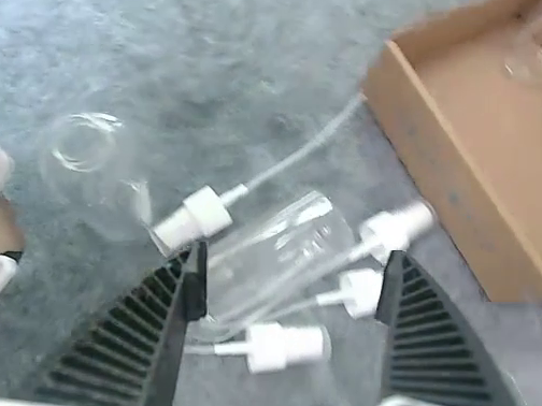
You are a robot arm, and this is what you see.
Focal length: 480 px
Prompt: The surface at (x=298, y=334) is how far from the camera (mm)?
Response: ~263 mm

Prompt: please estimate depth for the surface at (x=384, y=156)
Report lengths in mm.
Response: ~311 mm

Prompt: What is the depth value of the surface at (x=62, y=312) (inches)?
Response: ~10.1 in

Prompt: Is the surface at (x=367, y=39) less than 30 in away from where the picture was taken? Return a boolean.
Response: true

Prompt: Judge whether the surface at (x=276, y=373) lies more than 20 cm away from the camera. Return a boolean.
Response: true

